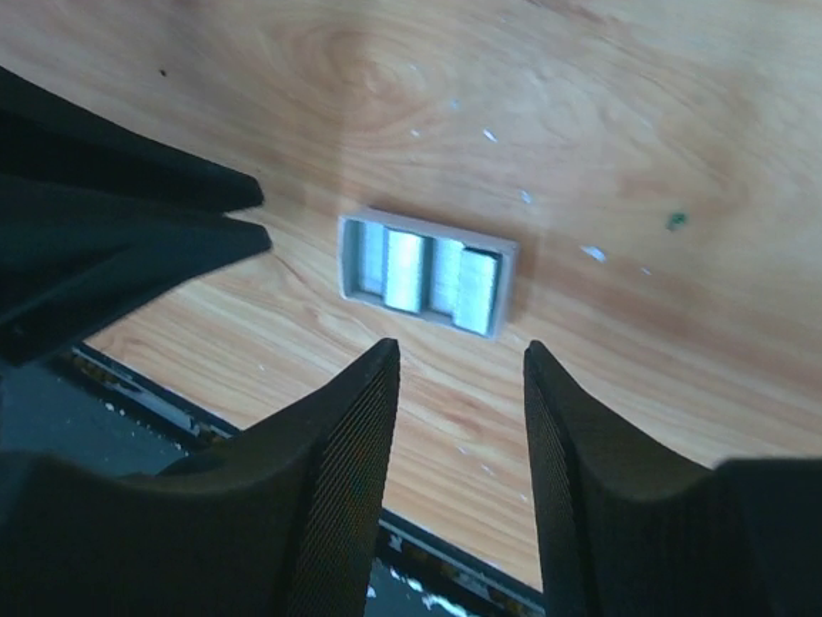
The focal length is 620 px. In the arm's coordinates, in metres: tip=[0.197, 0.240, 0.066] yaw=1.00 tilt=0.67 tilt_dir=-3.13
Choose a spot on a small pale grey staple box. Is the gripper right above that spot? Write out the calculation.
Small pale grey staple box: at (425, 268)
Spot straight below the gripper: (530, 286)
Gap right in the picture ~ -0.031 m
Gap up in the picture ~ 0.005 m
Picture right, in the arm's axes = (cos(yaw), sin(yaw)) = (cos(1.00), sin(1.00)) = (0.540, 0.841)
Picture up, in the arm's axes = (-sin(yaw), cos(yaw)) = (-0.841, 0.540)
Move = gap right * picture right + gap up * picture up = -0.031 * (0.540, 0.841) + 0.005 * (-0.841, 0.540) = (-0.021, -0.023) m
Target = tip + move = (0.197, 0.240) + (-0.021, -0.023) = (0.176, 0.217) m
Distance to move = sqrt((-0.021)**2 + (-0.023)**2) = 0.031 m
Lined up (within 0.02 m)? 0.031 >= 0.02, so no
